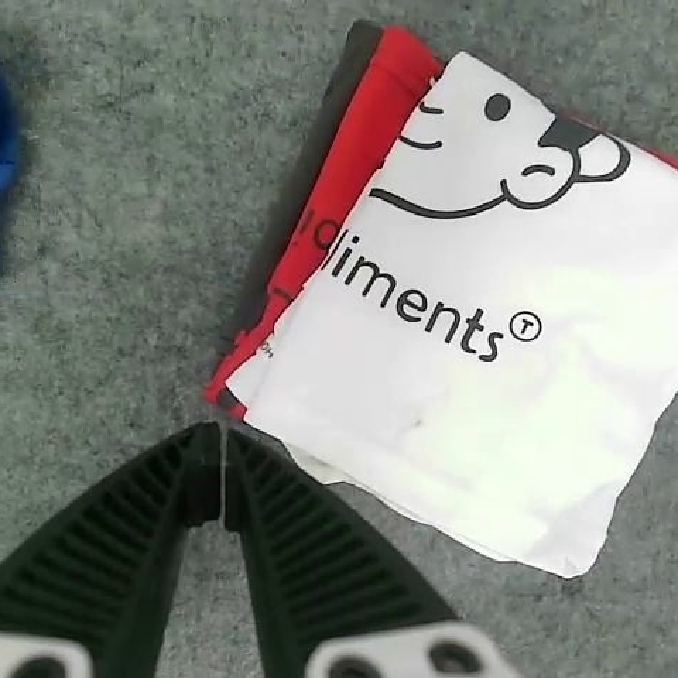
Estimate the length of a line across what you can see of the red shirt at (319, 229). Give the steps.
Real size: about 13.9 cm
Edges: (257, 349), (418, 39)
Size in pixels = sqrt((418 - 257)^2 + (349 - 39)^2) = 349 px
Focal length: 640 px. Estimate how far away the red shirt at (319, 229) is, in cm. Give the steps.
Depth = focal length * real size / size in pixels = 640 * 13.9 / 349 = 25.5 cm
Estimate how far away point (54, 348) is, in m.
0.269
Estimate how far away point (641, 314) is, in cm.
24.0
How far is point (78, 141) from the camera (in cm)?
26.4
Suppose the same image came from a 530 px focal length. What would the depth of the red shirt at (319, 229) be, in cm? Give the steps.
Depth = focal length * real size / size in pixels = 530 * 13.9 / 349 = 21.1 cm
